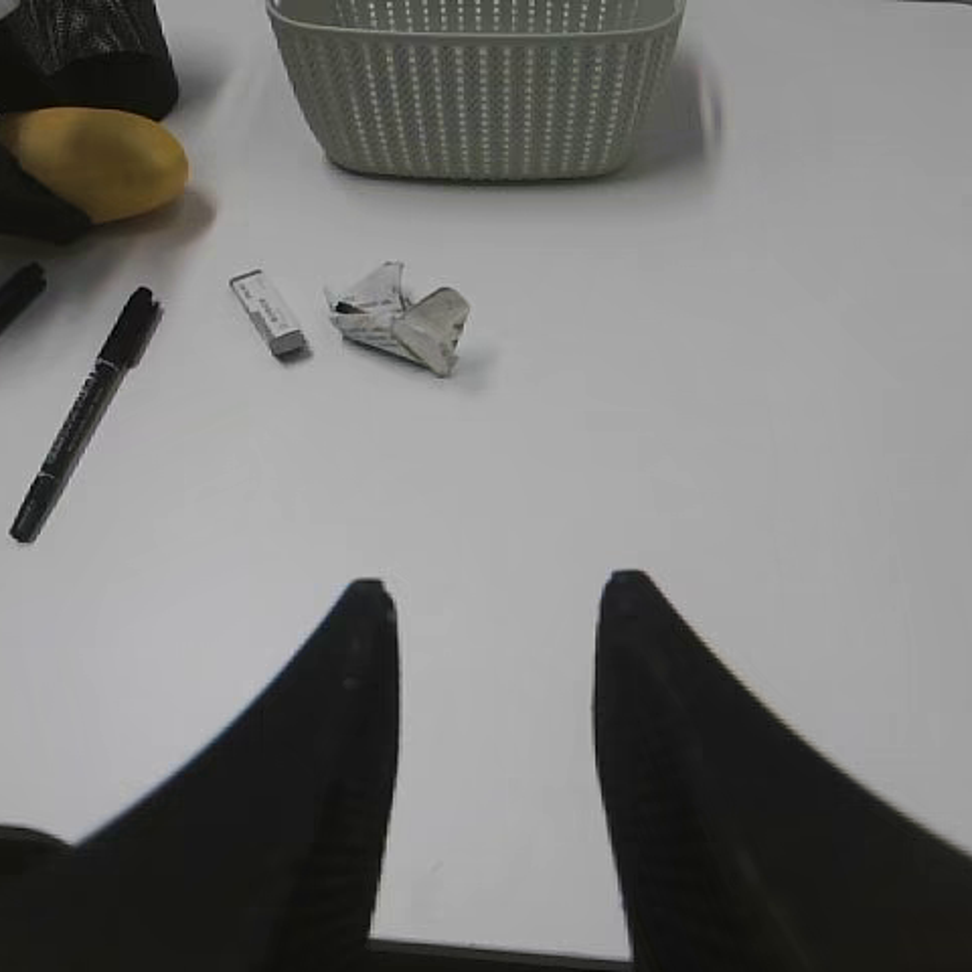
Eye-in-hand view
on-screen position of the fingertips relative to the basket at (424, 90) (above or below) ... below
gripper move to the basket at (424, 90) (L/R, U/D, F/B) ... left 0.030 metres, up 0.032 metres and forward 0.411 metres
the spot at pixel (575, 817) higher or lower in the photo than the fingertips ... lower
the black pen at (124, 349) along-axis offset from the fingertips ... 0.333 metres
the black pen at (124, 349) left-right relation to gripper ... left
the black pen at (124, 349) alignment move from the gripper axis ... left 0.164 metres and down 0.072 metres
